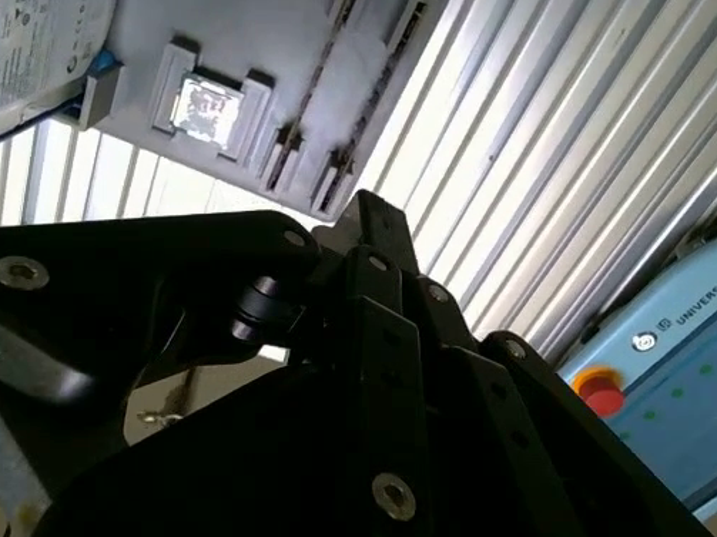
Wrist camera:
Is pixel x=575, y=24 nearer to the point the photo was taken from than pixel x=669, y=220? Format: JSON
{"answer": true}
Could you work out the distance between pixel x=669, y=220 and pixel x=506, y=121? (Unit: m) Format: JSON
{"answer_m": 0.141}
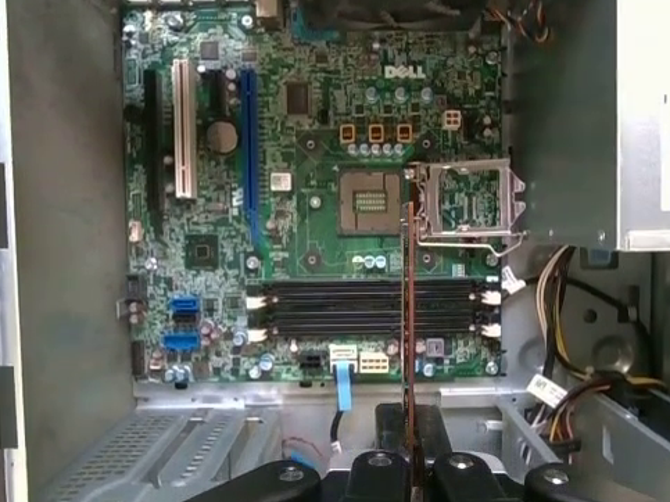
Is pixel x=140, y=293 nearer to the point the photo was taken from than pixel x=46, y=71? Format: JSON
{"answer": false}
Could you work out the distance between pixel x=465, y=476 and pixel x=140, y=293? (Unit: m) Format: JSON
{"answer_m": 0.293}
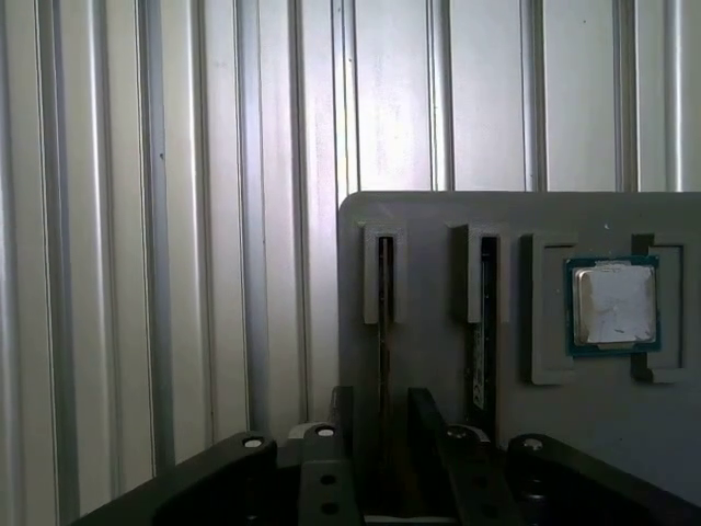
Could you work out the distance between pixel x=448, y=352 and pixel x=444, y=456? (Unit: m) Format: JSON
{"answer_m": 0.076}
